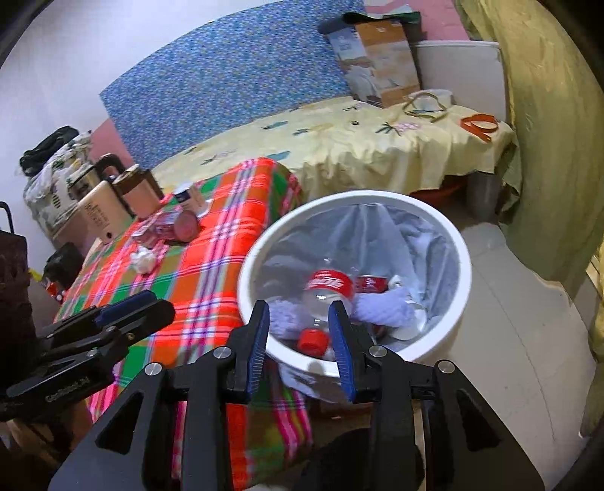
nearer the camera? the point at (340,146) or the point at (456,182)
the point at (340,146)
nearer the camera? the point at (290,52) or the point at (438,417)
the point at (438,417)
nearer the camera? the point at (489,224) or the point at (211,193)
the point at (211,193)
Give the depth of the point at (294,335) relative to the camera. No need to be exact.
229 mm
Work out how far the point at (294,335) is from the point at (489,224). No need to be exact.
1057 mm
